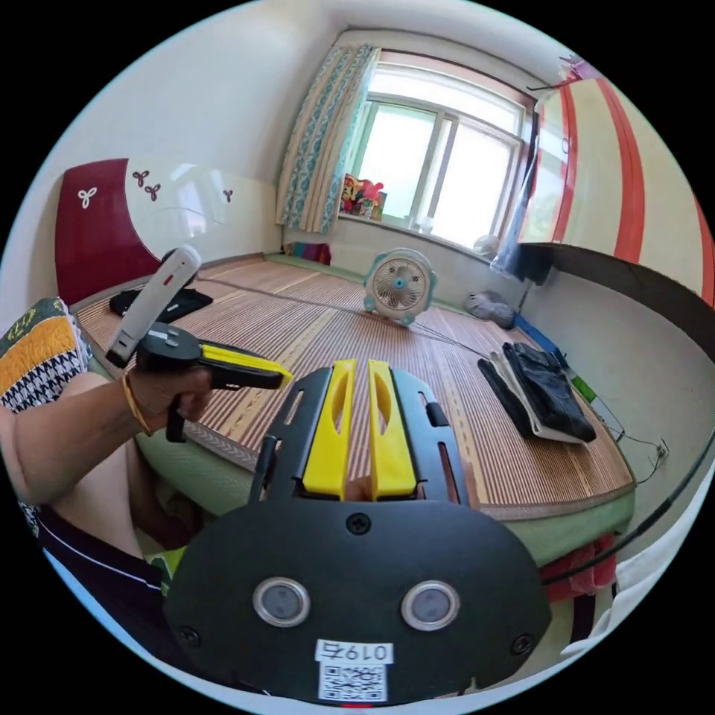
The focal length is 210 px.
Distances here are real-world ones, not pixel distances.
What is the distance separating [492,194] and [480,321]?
5.160 feet

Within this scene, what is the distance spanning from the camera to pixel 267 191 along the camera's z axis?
1.39 metres

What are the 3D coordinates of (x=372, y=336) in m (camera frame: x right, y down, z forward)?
(0.054, -0.101, 0.800)

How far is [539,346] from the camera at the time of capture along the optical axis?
1263 millimetres

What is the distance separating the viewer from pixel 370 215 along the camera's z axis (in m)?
1.78

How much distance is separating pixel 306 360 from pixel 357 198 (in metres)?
2.02

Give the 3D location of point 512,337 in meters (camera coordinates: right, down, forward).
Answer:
(1.217, -0.199, 1.377)

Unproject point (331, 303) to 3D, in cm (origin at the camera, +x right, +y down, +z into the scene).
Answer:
(-13.2, -29.7, 102.0)

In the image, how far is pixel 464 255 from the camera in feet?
5.64

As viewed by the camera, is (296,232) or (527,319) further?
(296,232)

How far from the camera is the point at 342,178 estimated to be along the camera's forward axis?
59.52 inches

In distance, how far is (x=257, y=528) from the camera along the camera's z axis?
0.132 ft

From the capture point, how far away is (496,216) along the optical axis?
165.9cm

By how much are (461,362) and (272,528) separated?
34.62 inches

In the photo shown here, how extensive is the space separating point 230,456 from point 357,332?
0.60 meters

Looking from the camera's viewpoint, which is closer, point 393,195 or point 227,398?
point 227,398

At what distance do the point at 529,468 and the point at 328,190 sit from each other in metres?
2.26

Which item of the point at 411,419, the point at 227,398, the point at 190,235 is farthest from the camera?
the point at 190,235

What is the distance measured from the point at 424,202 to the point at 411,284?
1.59 m

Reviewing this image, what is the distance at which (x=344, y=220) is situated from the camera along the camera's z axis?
1.76 m

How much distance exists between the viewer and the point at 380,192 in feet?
5.58

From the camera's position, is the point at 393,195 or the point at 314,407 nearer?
the point at 314,407

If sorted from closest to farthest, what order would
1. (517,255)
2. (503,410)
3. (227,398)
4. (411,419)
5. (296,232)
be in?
(411,419) → (227,398) → (503,410) → (517,255) → (296,232)
